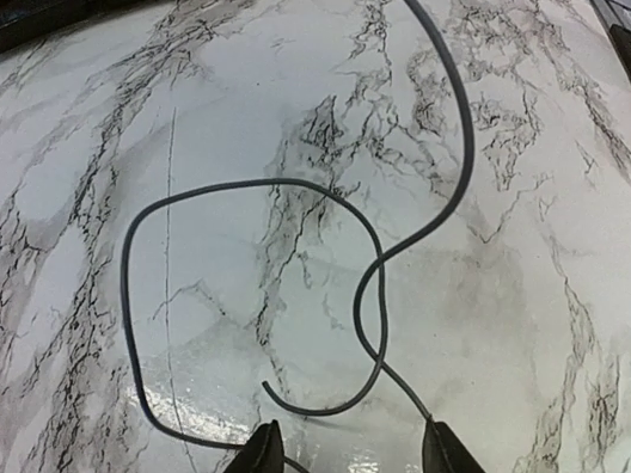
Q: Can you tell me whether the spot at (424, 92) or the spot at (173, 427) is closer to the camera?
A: the spot at (173, 427)
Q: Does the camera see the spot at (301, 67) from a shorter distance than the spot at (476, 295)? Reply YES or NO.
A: NO
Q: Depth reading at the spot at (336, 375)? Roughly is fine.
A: 13 cm
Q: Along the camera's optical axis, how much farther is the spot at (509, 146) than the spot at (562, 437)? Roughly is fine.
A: 8 cm
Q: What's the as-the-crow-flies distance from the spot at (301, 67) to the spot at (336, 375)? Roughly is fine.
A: 17 cm
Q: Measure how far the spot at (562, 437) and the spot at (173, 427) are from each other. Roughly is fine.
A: 14 cm
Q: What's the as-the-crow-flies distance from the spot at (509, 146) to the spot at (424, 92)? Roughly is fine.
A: 6 cm
